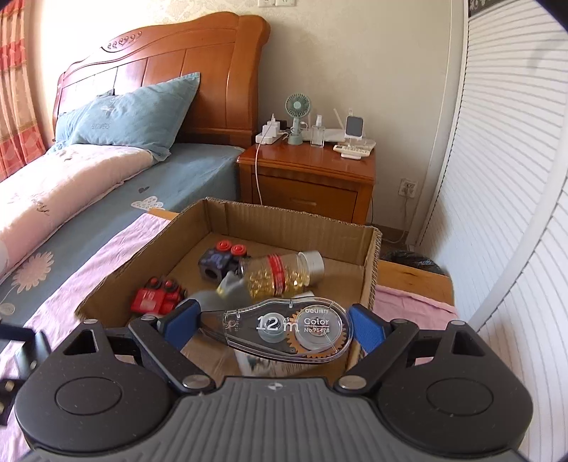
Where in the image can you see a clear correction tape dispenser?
(288, 332)

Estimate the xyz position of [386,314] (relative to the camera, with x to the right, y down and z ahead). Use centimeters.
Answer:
(13.3, 8.6, 29.5)

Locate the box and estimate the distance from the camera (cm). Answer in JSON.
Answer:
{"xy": [284, 220], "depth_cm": 35.0}

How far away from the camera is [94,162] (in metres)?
0.68

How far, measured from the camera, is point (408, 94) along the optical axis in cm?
88.2

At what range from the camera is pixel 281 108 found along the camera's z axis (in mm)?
1074

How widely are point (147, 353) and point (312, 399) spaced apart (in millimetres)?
49

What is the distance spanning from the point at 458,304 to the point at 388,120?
792mm

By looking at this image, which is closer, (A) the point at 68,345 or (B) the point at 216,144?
(A) the point at 68,345

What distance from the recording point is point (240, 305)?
0.816 ft

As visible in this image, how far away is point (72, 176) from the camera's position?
0.60 metres

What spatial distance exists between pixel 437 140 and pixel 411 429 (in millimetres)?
1221

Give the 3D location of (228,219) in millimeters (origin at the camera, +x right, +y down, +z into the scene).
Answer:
(-70, -36, 378)

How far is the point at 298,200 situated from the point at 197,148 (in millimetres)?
484

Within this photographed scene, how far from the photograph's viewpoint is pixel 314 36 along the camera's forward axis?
851 mm

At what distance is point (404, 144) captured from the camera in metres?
1.02

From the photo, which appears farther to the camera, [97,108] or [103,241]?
[97,108]

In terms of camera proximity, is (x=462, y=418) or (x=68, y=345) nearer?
(x=462, y=418)

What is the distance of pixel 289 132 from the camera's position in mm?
1044
